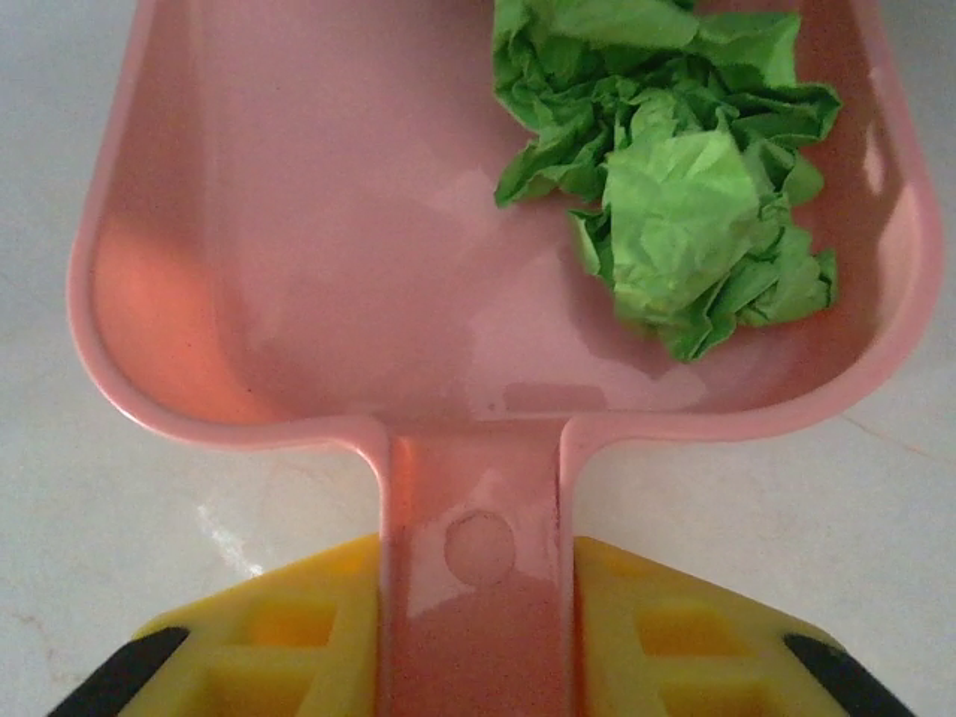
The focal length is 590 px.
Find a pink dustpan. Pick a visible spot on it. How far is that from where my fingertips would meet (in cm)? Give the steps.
Where the fingertips would meet: pixel (483, 568), depth ≈ 9.4 cm
Pink dustpan: pixel (300, 269), depth ≈ 12.2 cm
Forward = object depth - fingertip depth = 12.2 - 9.4 = 2.8 cm
Right of the fingertips ≈ -3.8 cm
Down from the fingertips ≈ -5.2 cm
Total distance = √(forward² + right² + down²) = √(2.8² + (-3.8)² + (-5.2)²) = 7.0 cm
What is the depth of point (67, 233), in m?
0.130
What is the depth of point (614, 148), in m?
0.106
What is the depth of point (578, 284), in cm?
11.7
